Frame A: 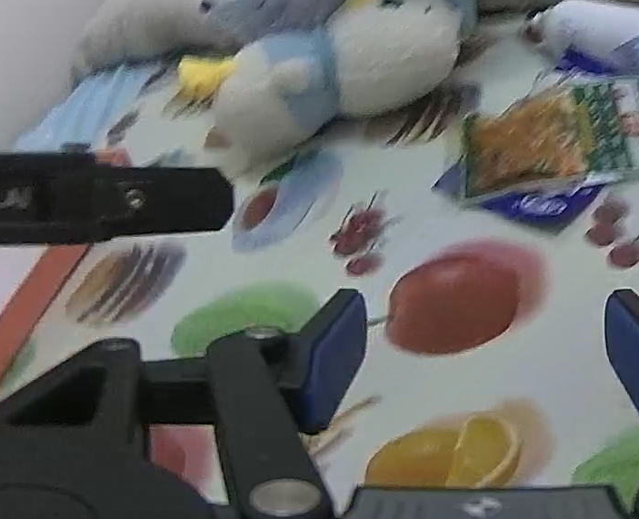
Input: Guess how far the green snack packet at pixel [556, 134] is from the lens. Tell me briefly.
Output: About 0.45 metres.
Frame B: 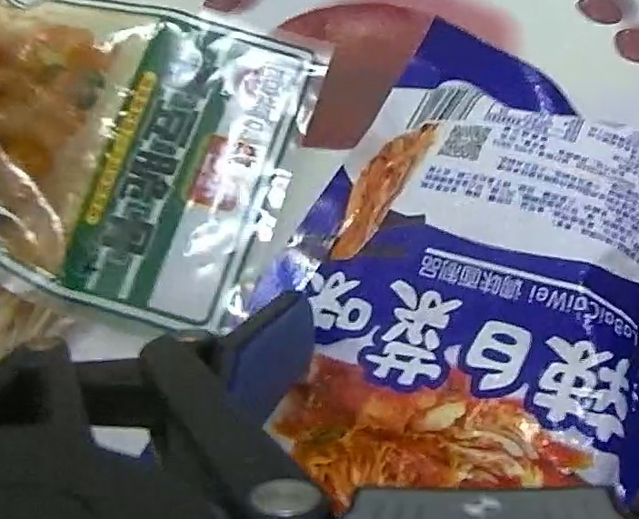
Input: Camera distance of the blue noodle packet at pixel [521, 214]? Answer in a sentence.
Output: It's 0.16 metres away.
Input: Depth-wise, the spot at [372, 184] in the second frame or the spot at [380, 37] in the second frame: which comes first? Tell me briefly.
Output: The spot at [372, 184] in the second frame, it seems.
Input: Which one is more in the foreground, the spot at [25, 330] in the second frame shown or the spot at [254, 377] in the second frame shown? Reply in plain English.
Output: Looks like the spot at [254, 377] in the second frame shown.
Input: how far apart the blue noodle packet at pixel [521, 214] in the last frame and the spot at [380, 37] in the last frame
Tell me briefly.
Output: 0.11 metres
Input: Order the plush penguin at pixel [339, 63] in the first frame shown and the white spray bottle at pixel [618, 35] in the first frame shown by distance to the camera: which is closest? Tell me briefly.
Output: Should be the white spray bottle.
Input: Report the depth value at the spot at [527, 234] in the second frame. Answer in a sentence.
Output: Its depth is about 0.16 metres.
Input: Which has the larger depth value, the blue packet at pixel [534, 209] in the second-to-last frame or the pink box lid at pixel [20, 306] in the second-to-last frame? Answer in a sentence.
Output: I think the pink box lid.
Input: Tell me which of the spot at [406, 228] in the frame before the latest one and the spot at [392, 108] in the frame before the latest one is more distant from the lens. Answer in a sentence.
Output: The spot at [392, 108] in the frame before the latest one is the more distant one.
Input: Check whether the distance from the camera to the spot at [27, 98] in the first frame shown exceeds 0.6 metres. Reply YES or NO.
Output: YES.
